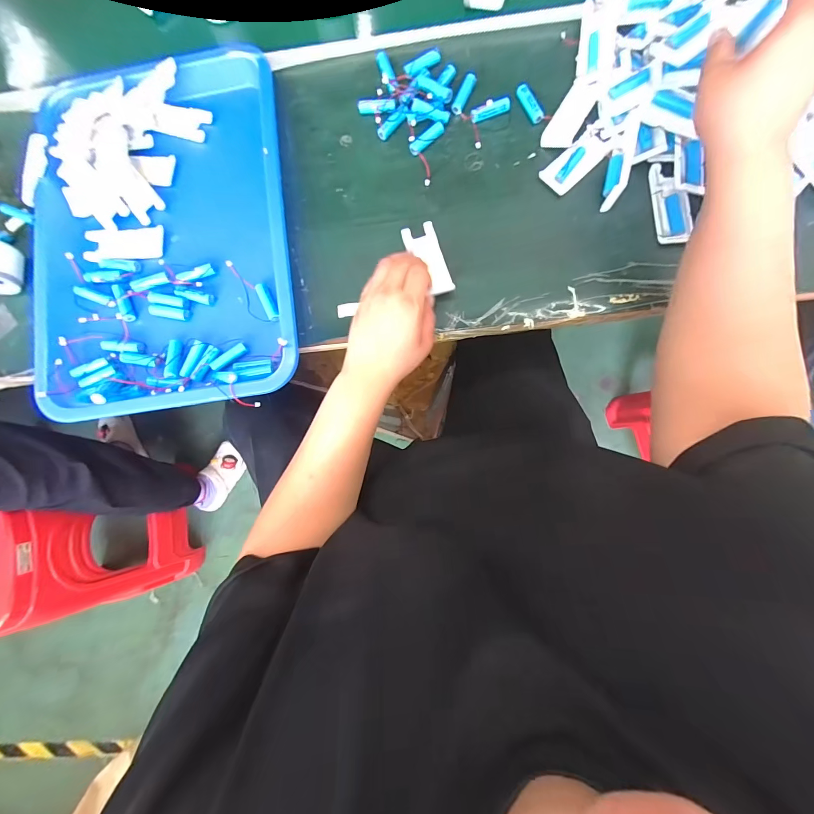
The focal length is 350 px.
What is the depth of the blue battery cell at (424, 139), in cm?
45.2
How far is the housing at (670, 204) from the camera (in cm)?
41.7
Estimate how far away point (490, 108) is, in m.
0.439
